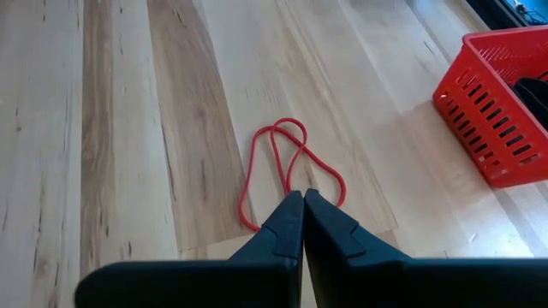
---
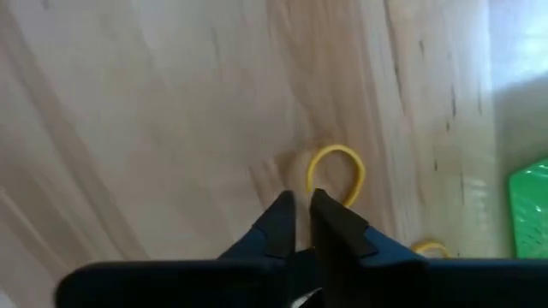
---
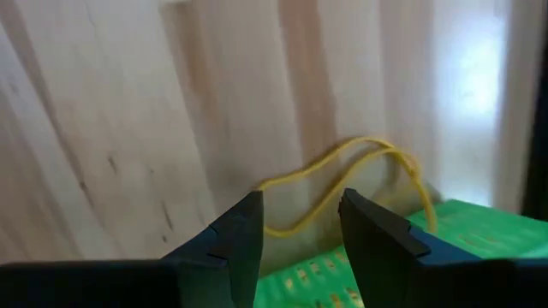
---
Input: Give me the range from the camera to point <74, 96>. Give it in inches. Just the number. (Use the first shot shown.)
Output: 6.7
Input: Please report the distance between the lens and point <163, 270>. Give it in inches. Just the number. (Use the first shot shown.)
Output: 1.3
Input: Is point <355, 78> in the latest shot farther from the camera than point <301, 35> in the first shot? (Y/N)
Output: N
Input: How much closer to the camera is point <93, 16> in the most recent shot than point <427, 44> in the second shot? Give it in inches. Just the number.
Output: 0.9
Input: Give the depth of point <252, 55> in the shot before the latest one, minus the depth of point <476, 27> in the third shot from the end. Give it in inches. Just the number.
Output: -8.3
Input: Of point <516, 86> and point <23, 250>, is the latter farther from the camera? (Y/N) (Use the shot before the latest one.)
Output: N
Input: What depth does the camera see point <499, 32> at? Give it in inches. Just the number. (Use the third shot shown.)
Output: 5.5
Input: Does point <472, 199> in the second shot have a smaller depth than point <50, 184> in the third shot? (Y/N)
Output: N
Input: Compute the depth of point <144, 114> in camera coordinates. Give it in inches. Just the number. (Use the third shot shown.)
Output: 4.1
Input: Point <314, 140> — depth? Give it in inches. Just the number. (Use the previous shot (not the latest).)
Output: 4.6
